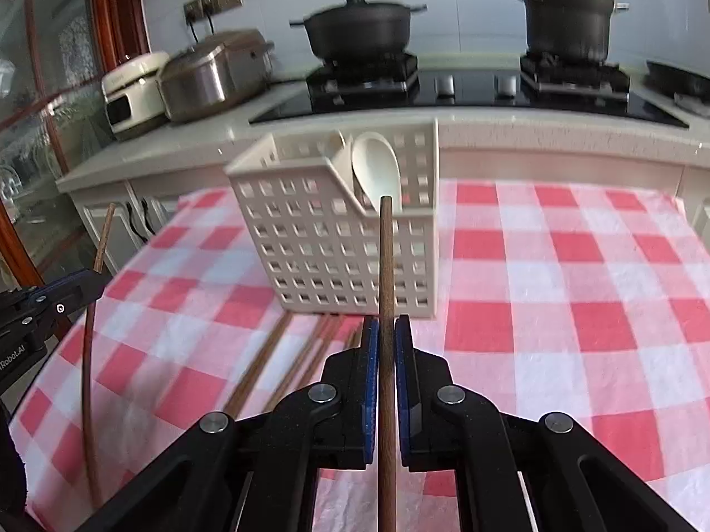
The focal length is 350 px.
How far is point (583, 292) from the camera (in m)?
0.286
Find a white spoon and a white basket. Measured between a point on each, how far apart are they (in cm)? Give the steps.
White spoon: pixel (375, 167), depth ≈ 28.0 cm
White basket: pixel (316, 240), depth ≈ 25.2 cm
Gap in the image plane ≈ 7.4 cm
Depth gap = 28.0 − 25.2 = 2.8 cm
Total distance = √(gap in the image plane² + depth gap²) = √(7.4² + 2.8²) = 7.9 cm
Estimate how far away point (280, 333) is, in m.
0.291
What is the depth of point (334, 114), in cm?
52.8
